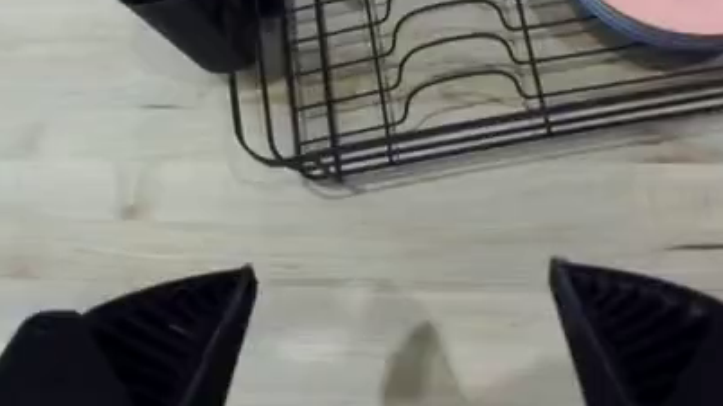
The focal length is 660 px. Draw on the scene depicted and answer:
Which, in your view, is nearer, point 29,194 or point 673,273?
point 673,273

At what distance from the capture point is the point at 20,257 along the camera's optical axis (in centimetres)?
50.1

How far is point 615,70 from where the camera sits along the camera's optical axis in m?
0.46

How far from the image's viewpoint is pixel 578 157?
454mm

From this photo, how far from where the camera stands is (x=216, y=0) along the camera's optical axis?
1.350 feet

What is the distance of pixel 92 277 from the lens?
0.49m

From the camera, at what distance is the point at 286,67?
0.50 m

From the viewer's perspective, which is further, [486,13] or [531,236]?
[486,13]

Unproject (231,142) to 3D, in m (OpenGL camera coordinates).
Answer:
(-0.097, 0.045, -0.500)

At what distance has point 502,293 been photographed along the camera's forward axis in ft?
1.44

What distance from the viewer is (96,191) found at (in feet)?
1.66

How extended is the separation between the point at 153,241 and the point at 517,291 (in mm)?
263

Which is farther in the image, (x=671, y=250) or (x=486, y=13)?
(x=486, y=13)

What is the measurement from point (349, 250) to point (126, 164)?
0.611ft

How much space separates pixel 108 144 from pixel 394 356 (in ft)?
0.90

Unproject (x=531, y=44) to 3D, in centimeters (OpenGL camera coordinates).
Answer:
(12.5, 11.7, -48.1)

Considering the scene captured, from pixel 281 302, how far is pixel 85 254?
0.15 m
